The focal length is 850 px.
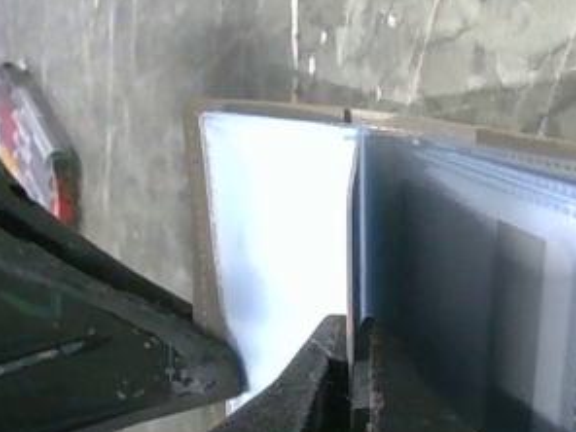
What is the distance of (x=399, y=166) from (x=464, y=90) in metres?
0.018

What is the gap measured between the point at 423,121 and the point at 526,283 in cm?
4.9

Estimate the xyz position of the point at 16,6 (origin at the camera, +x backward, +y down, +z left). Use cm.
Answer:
(-55.1, -12.9, 16.6)

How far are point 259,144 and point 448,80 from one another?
53 mm

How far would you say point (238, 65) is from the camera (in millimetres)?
243

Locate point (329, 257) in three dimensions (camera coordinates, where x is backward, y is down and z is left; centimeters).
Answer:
(-17.8, 0.9, -0.9)

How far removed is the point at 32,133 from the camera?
0.477 metres

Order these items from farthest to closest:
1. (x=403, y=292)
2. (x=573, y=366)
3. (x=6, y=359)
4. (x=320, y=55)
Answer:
1. (x=6, y=359)
2. (x=320, y=55)
3. (x=403, y=292)
4. (x=573, y=366)

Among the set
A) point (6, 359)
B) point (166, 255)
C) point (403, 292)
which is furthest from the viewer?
point (166, 255)

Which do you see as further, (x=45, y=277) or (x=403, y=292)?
(x=45, y=277)

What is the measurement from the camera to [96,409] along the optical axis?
222mm

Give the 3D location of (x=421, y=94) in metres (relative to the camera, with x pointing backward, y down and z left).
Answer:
(-0.161, -0.023, -0.026)

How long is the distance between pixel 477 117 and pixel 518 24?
1.9 cm

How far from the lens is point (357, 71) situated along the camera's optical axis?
0.182m

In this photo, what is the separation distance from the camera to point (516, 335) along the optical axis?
0.407 feet

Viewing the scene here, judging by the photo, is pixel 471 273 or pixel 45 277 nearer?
pixel 471 273

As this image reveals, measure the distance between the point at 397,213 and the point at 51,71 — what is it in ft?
1.208

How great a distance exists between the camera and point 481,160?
130 millimetres

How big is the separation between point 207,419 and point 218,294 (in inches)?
3.91

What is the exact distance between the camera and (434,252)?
0.470ft

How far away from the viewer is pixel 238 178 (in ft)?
0.666

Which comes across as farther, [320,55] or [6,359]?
[6,359]

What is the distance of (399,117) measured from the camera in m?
0.166
